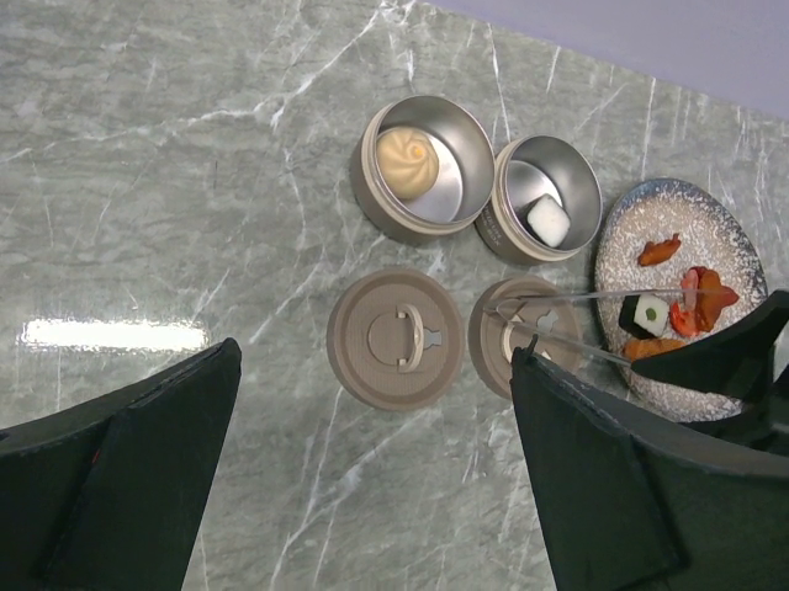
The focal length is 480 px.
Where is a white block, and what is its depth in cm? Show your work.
Position in the image: (549, 219)
Edge pixels: (534, 203), (564, 239)
Size in pixels = √((564 - 534)² + (239 - 203)²) = 47 px
True size ≈ 4.4 cm
Distance from the camera = focal length · true size / size in pixels = 480 · 4.4 / 47 = 44.9 cm
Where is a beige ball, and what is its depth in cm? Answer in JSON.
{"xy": [407, 158], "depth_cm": 38.6}
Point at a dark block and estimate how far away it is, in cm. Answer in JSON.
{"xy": [644, 314], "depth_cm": 48.0}
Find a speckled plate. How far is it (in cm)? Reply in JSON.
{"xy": [629, 234], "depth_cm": 51.9}
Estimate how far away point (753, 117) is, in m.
0.661
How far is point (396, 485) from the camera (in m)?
0.388
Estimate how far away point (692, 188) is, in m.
0.555
